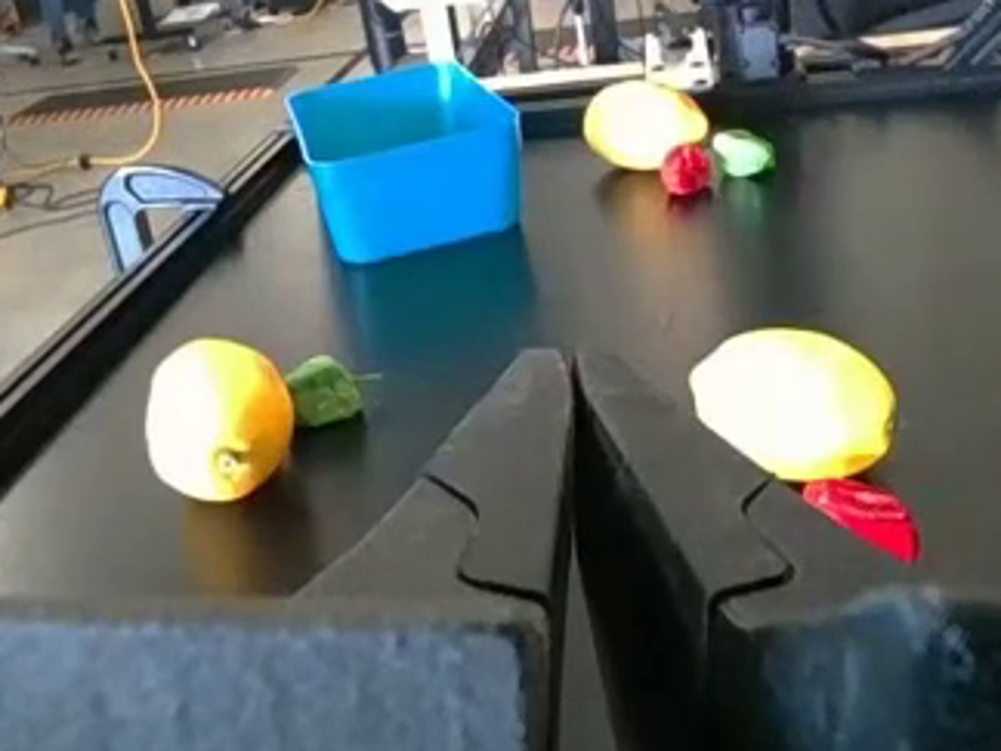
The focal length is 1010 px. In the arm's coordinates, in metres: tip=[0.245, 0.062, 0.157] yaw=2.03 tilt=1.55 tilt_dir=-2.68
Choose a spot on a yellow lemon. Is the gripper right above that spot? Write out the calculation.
Yellow lemon: at (792, 390)
Spot straight below the gripper: below the image
Gap right in the image: about 0.068 m
Gap up in the image: about 0.184 m
Image right, in the arm's axes = (cos(yaw), sin(yaw)) = (cos(2.03), sin(2.03)) = (-0.443, 0.896)
Image up, in the arm's axes = (-sin(yaw), cos(yaw)) = (-0.896, -0.443)
Move = gap right * image right + gap up * image up = 0.068 * (-0.443, 0.896) + 0.184 * (-0.896, -0.443) = (-0.195, -0.021) m
Goal = tip + move = (0.245, 0.062) + (-0.195, -0.021) = (0.050, 0.041) m
Length of the move = sqrt((-0.195)^2 + (-0.021)^2) = 0.196 m
Lined up (within 0.02 m)? 0.196 >= 0.02, so no
